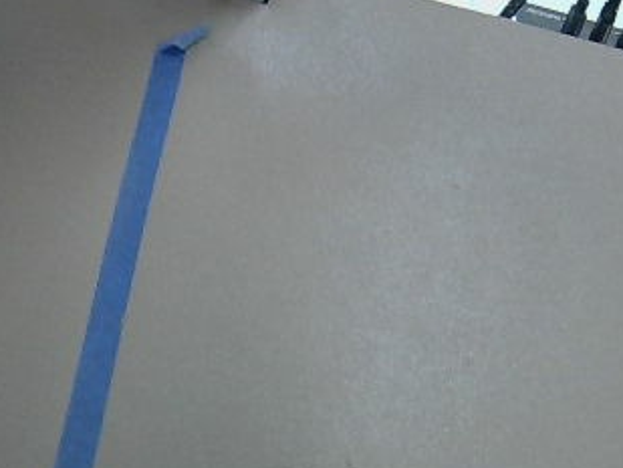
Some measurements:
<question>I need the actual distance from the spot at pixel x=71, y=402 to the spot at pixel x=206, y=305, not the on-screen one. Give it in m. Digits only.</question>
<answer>0.050</answer>
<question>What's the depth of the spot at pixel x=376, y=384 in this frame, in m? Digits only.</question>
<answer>0.285</answer>
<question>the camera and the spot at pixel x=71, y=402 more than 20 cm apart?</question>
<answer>yes</answer>
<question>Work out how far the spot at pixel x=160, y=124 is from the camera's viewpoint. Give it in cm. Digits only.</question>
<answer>31.6</answer>
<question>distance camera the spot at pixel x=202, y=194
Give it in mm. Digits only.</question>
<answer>306</answer>
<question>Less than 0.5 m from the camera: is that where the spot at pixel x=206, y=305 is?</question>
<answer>yes</answer>
